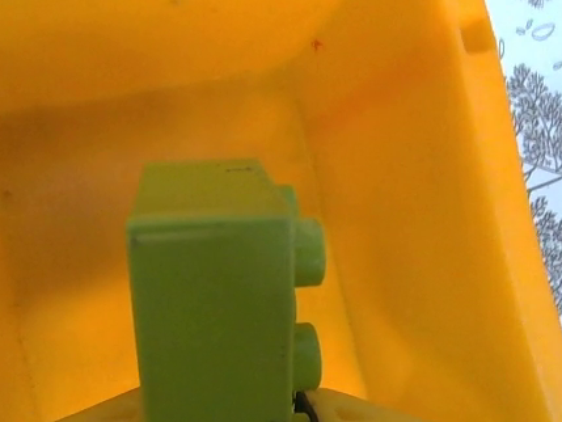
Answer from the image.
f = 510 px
<question>Which horizontal direction does the orange-yellow bin at pixel <419, 239> take toward the light green brick at pixel <212, 330> in this image, right or left?</question>
<answer>Left.</answer>
<question>Versus the light green brick at pixel <212, 330>, is the orange-yellow bin at pixel <419, 239> closer or farther in camera depth?</question>
<answer>Farther.</answer>
